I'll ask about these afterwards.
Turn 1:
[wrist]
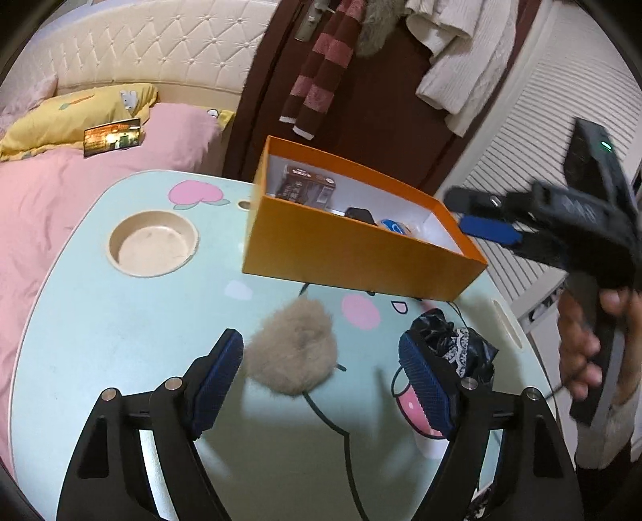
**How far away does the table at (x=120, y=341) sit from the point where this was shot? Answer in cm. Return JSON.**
{"answer_cm": 10.4}

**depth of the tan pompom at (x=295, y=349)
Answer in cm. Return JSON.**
{"answer_cm": 12.3}

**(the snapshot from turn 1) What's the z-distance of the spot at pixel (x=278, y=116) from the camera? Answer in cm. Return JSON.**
{"answer_cm": 68.9}

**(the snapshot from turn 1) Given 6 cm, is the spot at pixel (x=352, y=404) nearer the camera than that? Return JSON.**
{"answer": false}

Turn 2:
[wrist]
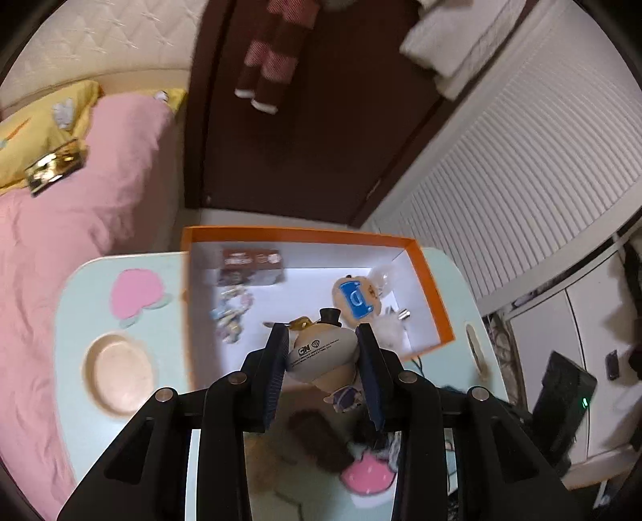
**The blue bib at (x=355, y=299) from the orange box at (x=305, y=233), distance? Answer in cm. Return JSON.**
{"answer_cm": 8.4}

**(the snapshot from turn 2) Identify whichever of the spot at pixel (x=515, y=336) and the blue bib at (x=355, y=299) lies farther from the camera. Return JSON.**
{"answer": "spot at pixel (x=515, y=336)"}

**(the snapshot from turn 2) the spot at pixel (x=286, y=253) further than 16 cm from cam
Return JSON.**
{"answer": true}

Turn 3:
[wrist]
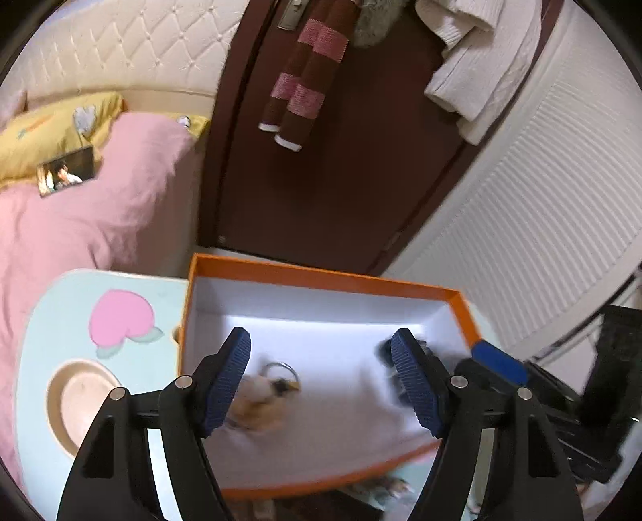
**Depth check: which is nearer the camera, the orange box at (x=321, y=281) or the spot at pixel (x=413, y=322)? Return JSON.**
{"answer": "orange box at (x=321, y=281)"}

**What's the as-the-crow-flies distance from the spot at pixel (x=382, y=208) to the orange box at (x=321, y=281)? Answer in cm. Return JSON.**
{"answer_cm": 73.7}

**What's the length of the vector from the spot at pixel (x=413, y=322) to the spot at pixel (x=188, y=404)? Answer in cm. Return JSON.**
{"answer_cm": 24.2}

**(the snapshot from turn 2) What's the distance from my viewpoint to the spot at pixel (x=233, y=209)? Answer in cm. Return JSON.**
{"answer_cm": 98.3}

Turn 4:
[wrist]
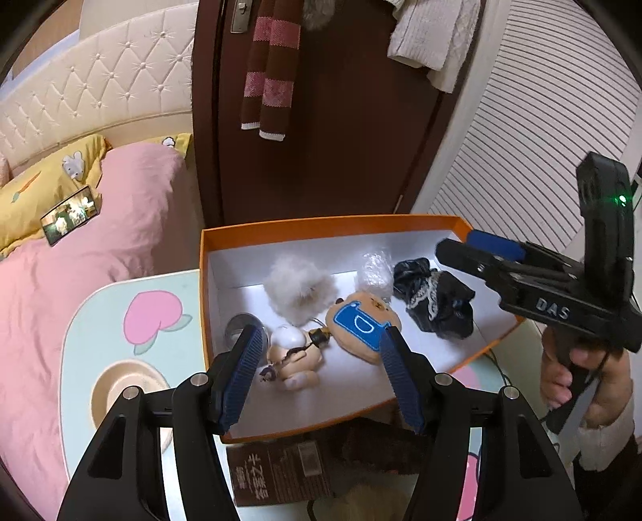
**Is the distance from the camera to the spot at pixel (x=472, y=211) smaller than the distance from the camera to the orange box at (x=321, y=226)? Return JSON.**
{"answer": false}

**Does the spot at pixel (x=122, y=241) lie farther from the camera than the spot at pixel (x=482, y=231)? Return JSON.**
{"answer": true}

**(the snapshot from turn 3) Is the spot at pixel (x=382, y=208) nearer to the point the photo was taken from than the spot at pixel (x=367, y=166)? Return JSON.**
{"answer": false}

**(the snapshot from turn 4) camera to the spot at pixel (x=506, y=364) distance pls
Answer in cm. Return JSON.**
{"answer_cm": 19.0}

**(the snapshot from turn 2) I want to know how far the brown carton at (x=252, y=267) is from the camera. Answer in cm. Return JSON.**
{"answer_cm": 20.7}

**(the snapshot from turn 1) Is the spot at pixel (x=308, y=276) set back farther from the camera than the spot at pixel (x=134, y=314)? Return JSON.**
{"answer": true}

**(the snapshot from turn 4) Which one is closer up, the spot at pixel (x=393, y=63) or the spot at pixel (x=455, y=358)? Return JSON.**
{"answer": "spot at pixel (x=455, y=358)"}

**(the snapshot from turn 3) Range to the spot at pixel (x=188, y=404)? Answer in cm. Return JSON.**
{"answer_cm": 6.1}

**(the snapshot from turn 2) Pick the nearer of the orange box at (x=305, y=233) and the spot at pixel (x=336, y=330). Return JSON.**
{"answer": "spot at pixel (x=336, y=330)"}

